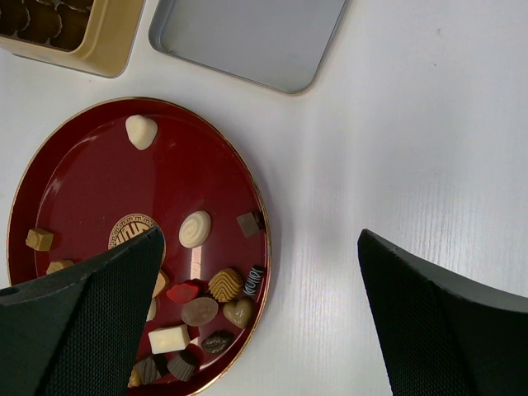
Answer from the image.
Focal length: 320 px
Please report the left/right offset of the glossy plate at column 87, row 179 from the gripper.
left 0.196 m
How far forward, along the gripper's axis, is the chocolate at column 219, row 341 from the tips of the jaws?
0.006 m
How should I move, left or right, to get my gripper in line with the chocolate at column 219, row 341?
left
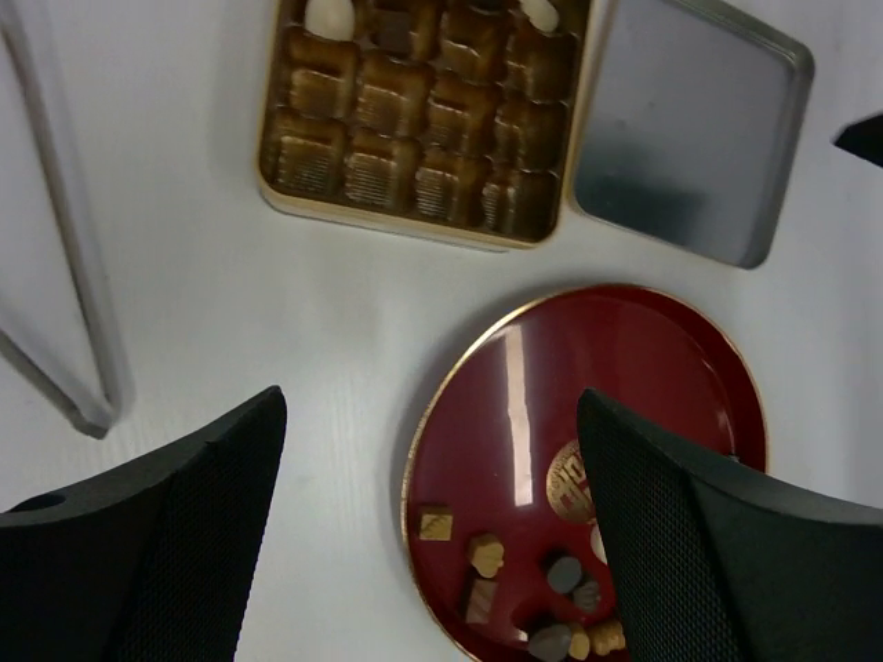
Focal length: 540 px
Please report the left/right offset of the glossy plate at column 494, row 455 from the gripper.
right 0.042 m
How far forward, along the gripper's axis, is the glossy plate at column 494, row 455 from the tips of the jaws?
0.102 m
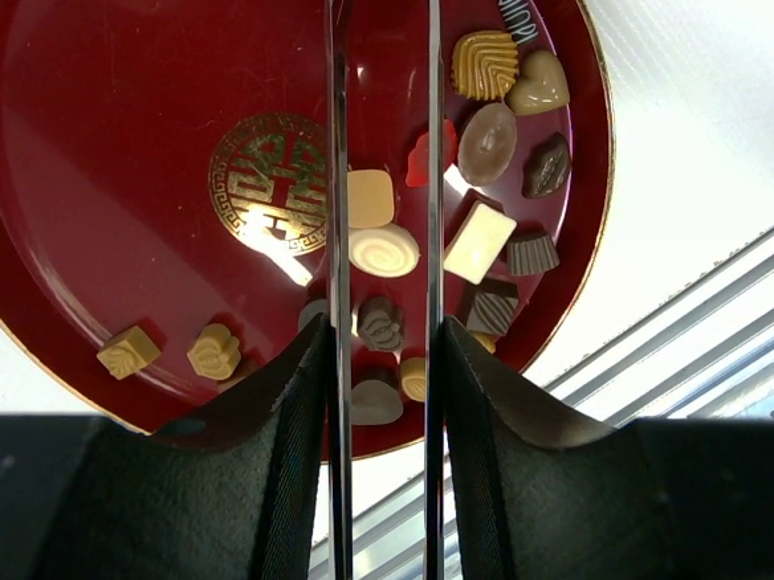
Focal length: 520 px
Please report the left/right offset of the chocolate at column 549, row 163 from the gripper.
right 0.075 m
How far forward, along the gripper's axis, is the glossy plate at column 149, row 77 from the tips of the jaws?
0.132 m
